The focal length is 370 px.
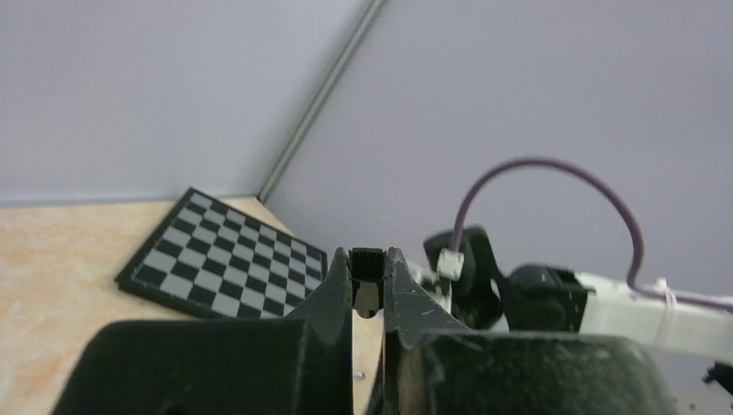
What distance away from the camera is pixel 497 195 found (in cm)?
75.1

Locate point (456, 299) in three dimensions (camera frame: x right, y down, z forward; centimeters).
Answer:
(8.8, 9.6, 38.9)

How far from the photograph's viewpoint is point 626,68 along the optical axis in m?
0.653

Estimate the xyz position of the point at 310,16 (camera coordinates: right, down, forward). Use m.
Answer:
(-0.121, -0.371, 0.724)

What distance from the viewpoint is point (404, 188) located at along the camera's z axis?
2.710 ft

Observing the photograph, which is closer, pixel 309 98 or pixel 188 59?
pixel 188 59

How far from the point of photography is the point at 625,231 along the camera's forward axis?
666mm

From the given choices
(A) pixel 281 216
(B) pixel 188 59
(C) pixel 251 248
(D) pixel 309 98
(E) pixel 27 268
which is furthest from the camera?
(A) pixel 281 216

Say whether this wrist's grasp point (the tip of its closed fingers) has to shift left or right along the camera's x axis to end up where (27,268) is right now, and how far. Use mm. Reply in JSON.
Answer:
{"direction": "left", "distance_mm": 403}

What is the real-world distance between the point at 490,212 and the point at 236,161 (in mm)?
554

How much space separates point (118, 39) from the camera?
19.00 inches

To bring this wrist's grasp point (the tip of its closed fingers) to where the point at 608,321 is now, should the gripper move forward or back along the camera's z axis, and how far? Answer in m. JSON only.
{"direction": "forward", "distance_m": 0.211}

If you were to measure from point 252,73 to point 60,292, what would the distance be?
1.521 feet

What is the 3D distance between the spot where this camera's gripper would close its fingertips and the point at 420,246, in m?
0.678

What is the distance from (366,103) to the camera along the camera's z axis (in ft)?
2.800

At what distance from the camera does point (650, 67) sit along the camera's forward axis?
639 millimetres

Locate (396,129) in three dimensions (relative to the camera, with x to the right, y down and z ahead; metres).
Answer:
(0.052, -0.173, 0.828)

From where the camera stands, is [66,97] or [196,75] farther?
[196,75]

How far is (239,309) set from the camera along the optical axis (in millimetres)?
543

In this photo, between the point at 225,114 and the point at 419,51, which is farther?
the point at 419,51

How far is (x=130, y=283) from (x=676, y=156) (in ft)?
2.832

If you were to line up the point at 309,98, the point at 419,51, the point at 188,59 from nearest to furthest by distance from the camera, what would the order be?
the point at 188,59 → the point at 419,51 → the point at 309,98

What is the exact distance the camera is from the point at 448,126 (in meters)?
0.782

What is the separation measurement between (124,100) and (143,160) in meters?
0.121

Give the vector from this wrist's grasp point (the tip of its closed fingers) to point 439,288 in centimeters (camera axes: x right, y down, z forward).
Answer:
(5.9, 5.2, 17.9)

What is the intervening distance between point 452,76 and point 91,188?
0.684 meters

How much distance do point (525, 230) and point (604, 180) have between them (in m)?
0.165
